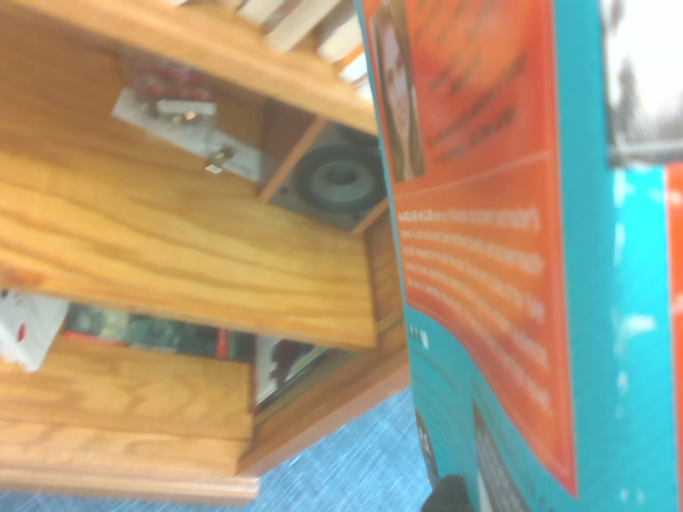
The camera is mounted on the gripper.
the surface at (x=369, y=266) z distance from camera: 796 millimeters
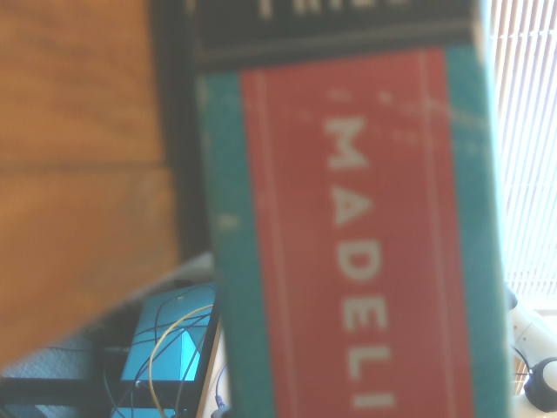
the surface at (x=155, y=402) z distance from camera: 1300 millimeters
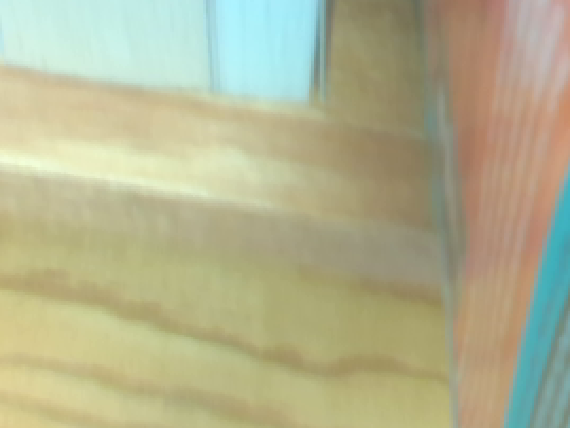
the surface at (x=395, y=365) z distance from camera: 539 millimeters
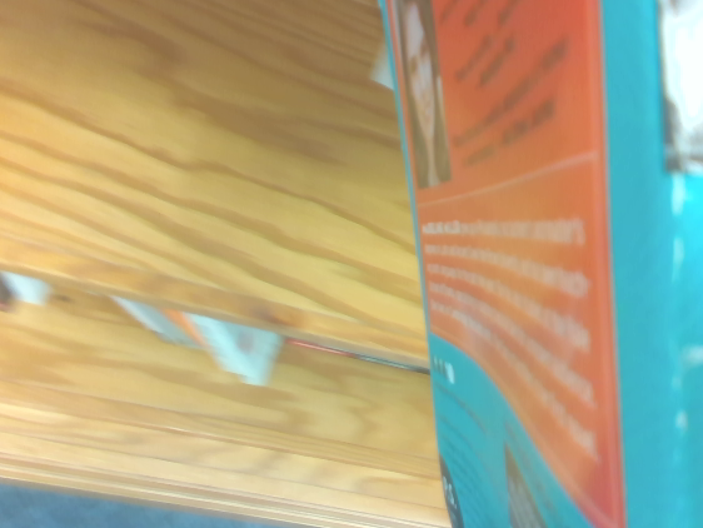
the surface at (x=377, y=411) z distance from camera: 891 millimeters
